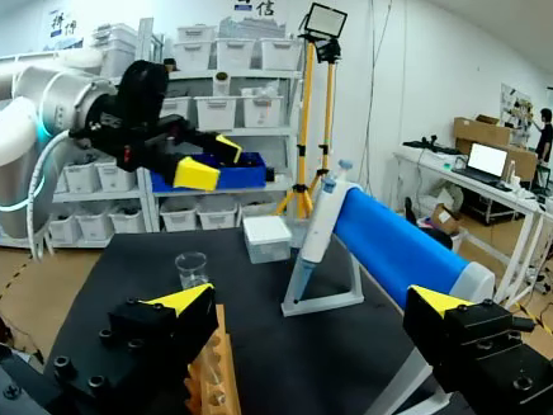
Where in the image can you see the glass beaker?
[192,269]

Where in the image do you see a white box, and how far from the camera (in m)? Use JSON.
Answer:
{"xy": [265, 236], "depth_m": 0.648}

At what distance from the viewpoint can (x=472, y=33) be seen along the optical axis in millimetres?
2245

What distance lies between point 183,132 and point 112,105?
0.107 metres

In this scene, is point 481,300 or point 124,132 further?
point 124,132

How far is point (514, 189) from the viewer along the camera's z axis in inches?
49.42

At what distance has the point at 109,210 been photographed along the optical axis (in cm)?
201.5

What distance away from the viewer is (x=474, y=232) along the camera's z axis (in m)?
2.276

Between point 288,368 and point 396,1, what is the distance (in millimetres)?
3214

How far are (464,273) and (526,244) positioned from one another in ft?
10.207

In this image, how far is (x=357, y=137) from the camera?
251.9 cm

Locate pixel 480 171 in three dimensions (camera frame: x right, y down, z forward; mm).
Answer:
(1574, -265, 1634)

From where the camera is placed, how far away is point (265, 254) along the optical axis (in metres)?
0.649

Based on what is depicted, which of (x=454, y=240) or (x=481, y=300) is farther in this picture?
(x=454, y=240)

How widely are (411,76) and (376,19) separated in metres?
0.746

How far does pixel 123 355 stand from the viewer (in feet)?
0.247

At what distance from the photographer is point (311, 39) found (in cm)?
151.7

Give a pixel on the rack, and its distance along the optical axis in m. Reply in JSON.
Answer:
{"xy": [217, 409], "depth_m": 0.223}

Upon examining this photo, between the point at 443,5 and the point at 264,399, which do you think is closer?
the point at 264,399

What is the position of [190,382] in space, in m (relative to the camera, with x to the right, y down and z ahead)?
(-0.134, 0.256, 0.319)

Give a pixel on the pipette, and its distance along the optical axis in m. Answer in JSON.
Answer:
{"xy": [315, 241], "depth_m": 0.361}
